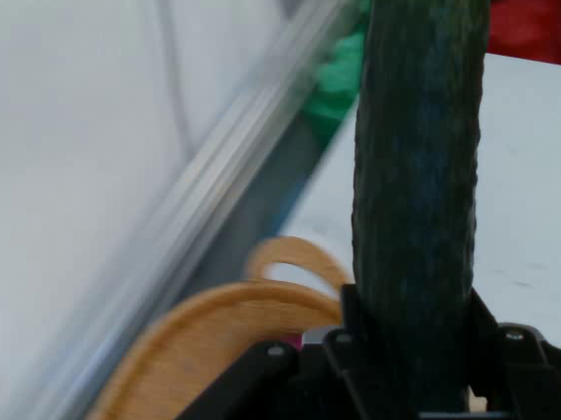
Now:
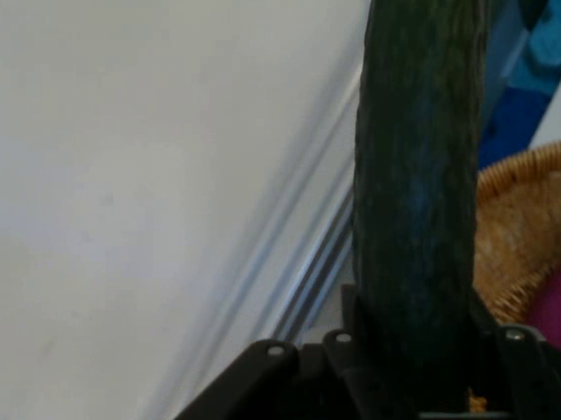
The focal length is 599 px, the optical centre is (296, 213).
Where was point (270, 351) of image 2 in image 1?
on the gripper
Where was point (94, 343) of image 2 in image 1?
out of view
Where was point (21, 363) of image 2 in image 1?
out of view
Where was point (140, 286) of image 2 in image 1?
out of view
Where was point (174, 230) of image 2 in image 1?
out of view
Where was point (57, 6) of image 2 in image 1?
out of view
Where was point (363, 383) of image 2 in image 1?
on the gripper
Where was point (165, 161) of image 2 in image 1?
out of view
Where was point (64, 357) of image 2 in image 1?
out of view
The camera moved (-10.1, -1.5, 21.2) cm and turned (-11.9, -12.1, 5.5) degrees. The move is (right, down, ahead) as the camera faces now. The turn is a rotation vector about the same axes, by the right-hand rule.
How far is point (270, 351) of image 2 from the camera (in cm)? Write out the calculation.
Same point in image 1: it moves with the camera, so can't triangulate
Depth ≈ 13.4 cm
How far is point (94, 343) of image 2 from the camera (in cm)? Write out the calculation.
Same point in image 1: out of view, so can't triangulate
Depth ≈ 52.9 cm
